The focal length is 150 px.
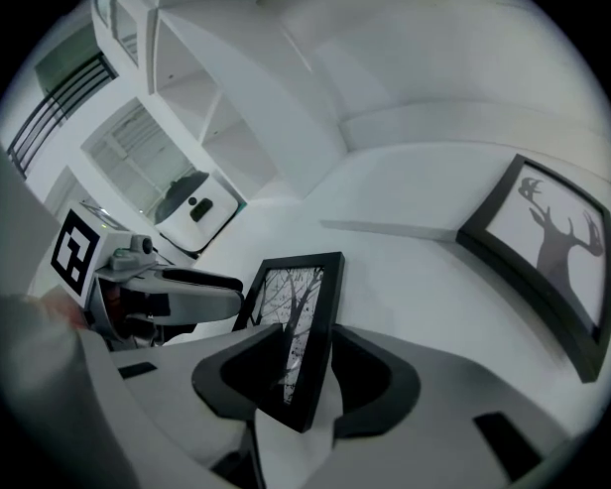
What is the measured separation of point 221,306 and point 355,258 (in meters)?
0.138

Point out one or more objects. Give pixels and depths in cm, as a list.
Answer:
- flat white board [385,230]: 14.8 cm

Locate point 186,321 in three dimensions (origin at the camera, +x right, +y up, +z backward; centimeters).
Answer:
(-9.8, -6.3, -9.5)

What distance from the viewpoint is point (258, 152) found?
476 mm

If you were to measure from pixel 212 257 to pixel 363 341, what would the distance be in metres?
0.410

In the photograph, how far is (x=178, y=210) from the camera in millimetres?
732

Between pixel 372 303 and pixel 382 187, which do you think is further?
pixel 382 187

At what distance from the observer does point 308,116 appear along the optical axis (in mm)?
271

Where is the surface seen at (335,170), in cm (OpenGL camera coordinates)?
(7.0, 17.4, -32.7)

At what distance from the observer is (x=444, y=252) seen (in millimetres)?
104

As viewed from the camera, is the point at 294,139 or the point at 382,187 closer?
the point at 382,187

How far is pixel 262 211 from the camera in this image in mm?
379

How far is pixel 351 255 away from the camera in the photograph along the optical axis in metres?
0.156

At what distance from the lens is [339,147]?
0.356 metres

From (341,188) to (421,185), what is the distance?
0.382ft

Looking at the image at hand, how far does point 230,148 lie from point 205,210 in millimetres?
609

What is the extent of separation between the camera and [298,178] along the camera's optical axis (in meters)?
0.285
